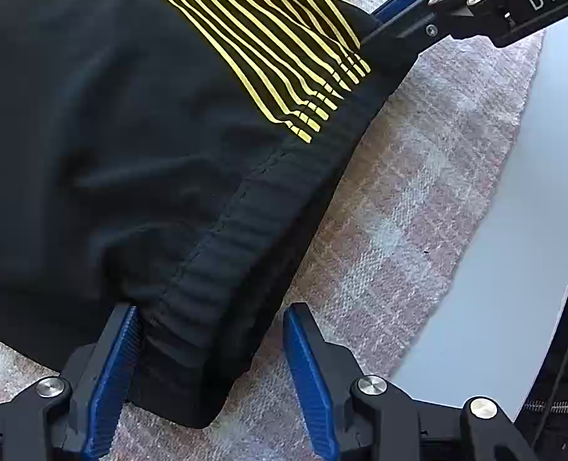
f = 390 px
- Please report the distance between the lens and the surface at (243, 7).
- 16.4 centimeters
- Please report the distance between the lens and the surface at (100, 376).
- 7.9 centimeters
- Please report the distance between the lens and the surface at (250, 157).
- 14.3 centimeters
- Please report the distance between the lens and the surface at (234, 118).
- 14.7 centimeters
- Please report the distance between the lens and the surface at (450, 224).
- 16.9 centimeters
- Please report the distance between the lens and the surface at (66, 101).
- 13.5 centimeters
